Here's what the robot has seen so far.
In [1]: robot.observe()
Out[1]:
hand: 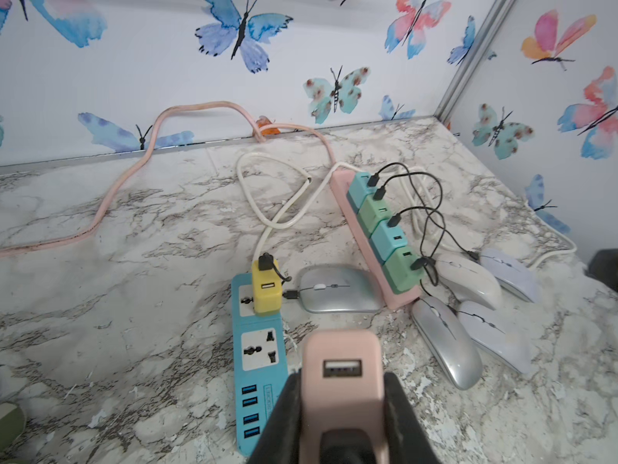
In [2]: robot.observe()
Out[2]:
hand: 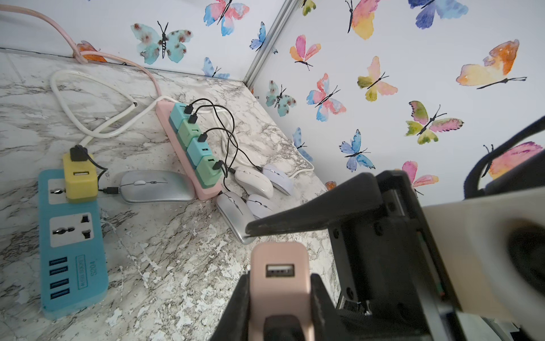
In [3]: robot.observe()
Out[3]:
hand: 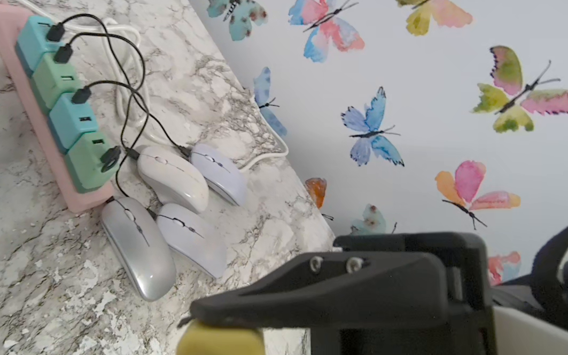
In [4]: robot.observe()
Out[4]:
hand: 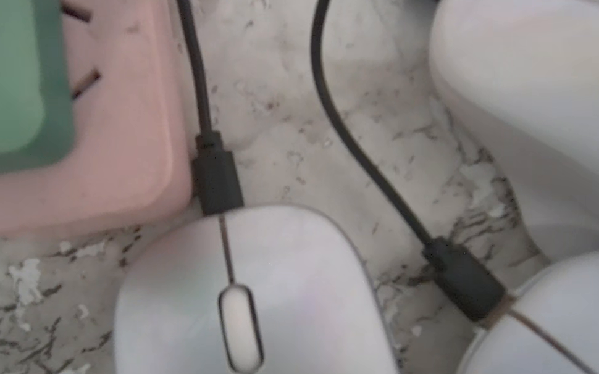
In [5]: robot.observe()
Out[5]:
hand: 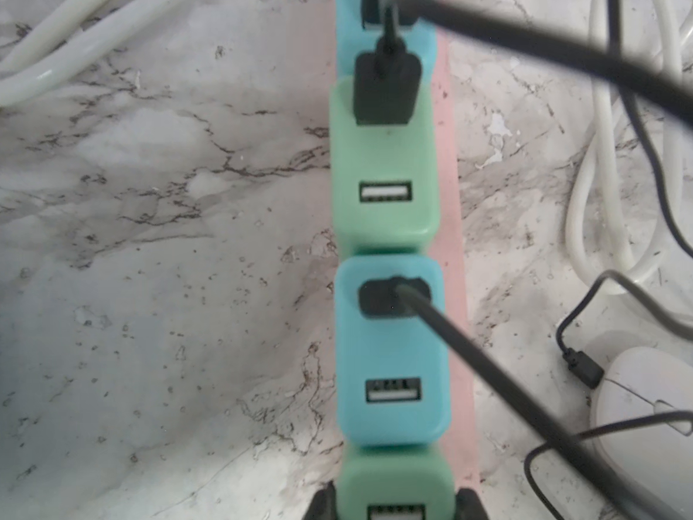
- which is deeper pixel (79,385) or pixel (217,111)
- pixel (217,111)
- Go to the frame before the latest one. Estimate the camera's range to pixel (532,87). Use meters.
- approx. 0.091 meters
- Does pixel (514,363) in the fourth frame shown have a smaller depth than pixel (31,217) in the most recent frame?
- yes
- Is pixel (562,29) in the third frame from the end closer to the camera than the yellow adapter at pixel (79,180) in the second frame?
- no
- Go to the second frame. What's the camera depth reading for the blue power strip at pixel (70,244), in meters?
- approx. 0.216 meters
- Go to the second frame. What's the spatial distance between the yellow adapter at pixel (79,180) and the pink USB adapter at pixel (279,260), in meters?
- approx. 0.260 meters
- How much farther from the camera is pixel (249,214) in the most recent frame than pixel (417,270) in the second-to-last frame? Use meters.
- 0.060 meters
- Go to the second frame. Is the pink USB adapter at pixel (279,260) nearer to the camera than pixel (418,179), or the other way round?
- the pink USB adapter at pixel (279,260)
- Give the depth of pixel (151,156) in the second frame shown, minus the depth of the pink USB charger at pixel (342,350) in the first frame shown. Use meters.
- 0.287 meters
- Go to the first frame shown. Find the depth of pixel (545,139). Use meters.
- approx. 0.538 meters
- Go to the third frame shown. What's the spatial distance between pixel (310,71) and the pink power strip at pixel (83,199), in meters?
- approx. 0.531 meters
